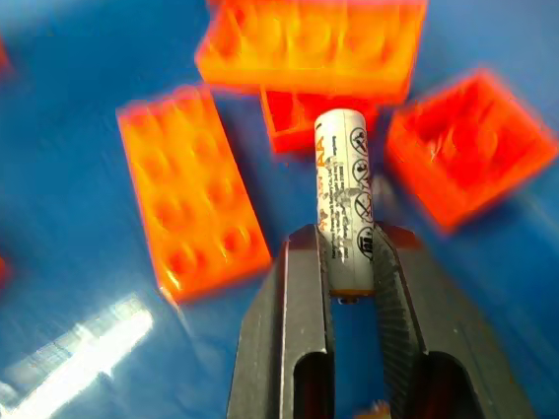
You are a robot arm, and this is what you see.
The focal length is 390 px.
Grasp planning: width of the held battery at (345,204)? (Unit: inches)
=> 0.5 in.
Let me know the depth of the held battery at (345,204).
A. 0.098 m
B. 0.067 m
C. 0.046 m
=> A.
